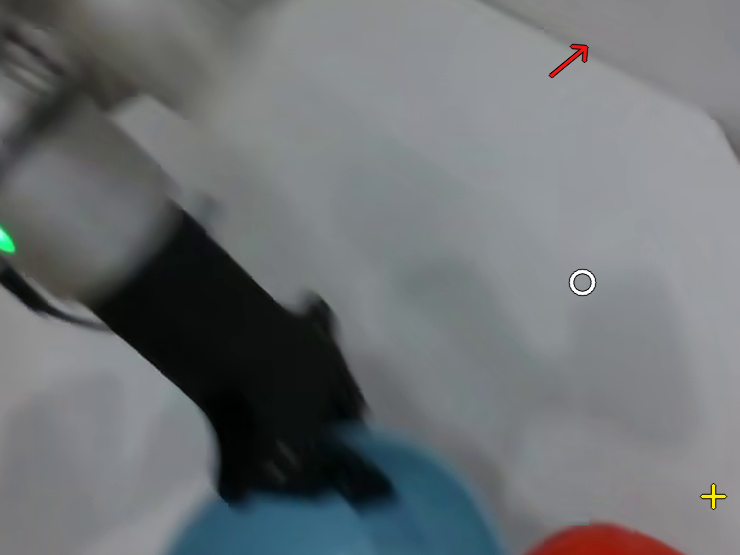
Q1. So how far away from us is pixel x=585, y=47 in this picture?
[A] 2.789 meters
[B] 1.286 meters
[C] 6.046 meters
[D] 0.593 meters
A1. [D]

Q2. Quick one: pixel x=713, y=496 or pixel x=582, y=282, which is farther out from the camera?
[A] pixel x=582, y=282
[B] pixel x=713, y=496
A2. [A]

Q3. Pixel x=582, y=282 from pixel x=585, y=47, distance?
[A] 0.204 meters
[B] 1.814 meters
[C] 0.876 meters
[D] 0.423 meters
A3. [A]

